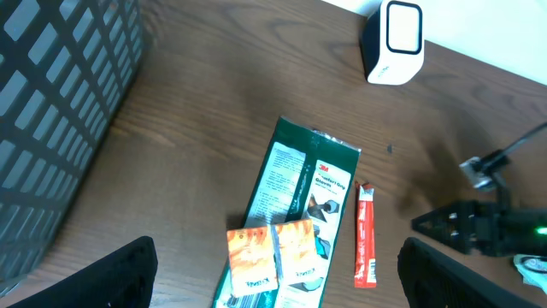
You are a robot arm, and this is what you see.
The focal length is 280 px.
Input: So how far away from us is the red stick at (366, 235) in this picture?
Output: 40.4 cm
Input: Left of the end effector or right of it, where's the red stick at (366, 235)?
Output: Right
Input: what's the in-plane offset to the orange packets at (252, 257) from the tool tip's line
Output: 2.8 cm to the left; 18.5 cm down
Input: How far does the hand have to reach forward to get level with the orange packets at (252, 257)?
Output: 17.3 cm
